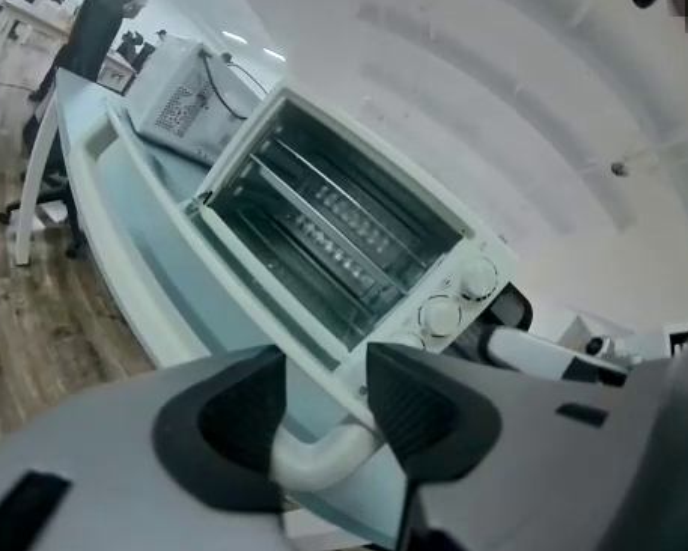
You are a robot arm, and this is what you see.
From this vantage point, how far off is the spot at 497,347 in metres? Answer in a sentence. From where the picture was taken, the spot at 497,347 is about 0.131 m away.
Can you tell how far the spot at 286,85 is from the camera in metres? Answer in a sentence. The camera sees the spot at 286,85 at a depth of 0.246 m.
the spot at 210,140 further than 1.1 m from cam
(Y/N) N
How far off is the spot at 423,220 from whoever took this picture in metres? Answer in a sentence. In camera coordinates, the spot at 423,220 has a depth of 0.287 m.
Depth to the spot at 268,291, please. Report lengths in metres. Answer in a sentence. The depth at the spot at 268,291 is 0.311 m.
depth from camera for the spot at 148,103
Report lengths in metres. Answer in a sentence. The spot at 148,103 sits 0.298 m from the camera.
